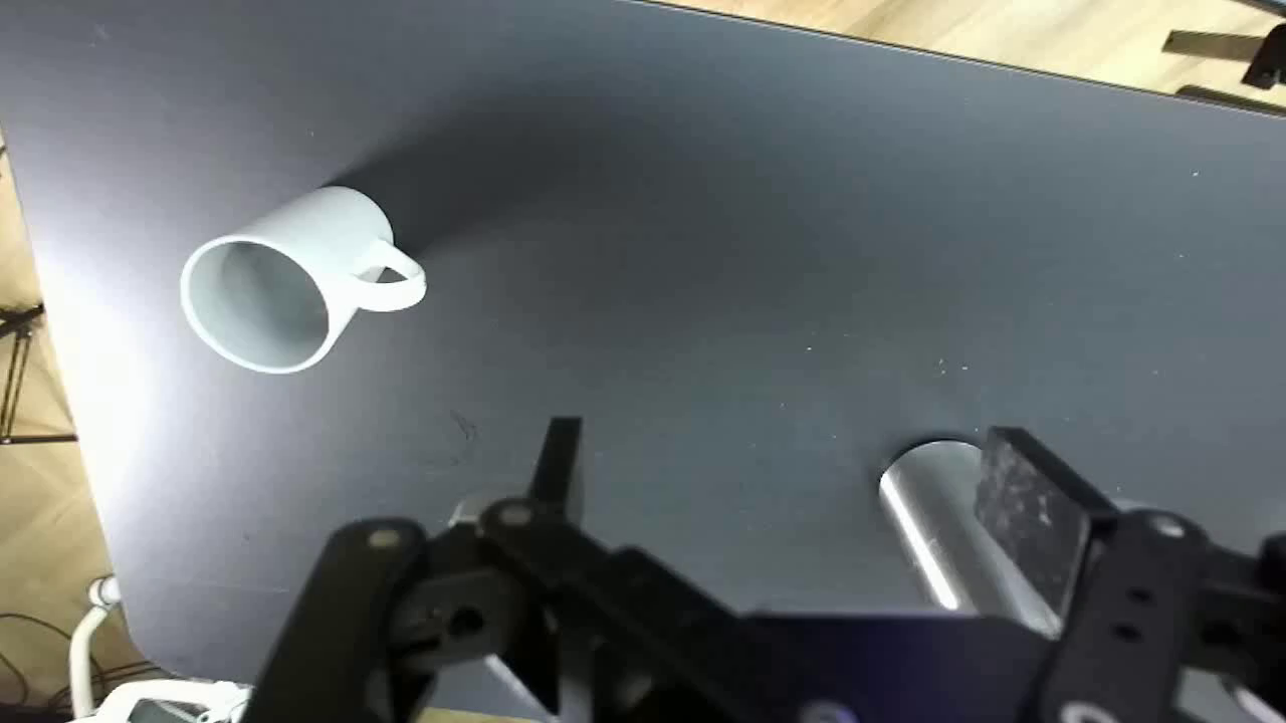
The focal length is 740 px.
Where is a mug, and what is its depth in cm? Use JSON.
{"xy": [278, 284], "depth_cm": 48.0}
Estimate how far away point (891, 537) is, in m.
0.652
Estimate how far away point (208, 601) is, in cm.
70.7
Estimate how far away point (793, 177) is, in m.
0.496
